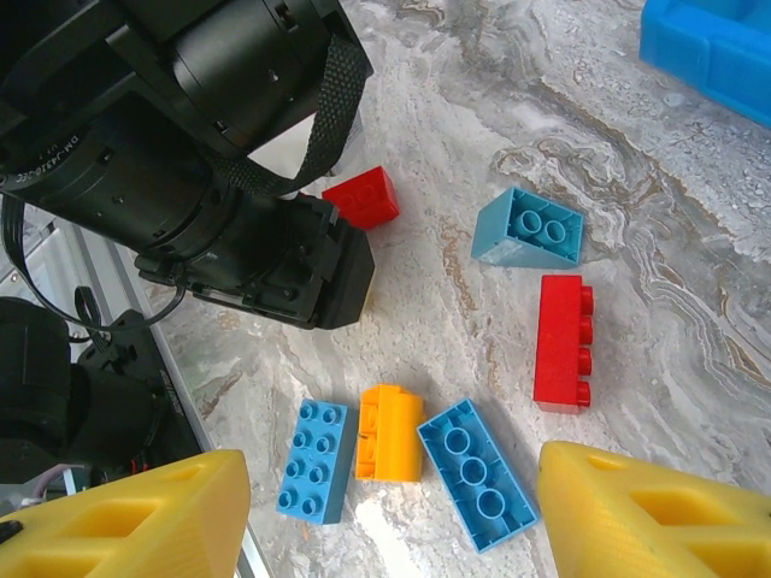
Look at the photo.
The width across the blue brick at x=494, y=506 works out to 31 millimeters.
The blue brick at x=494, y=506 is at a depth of 219 millimeters.
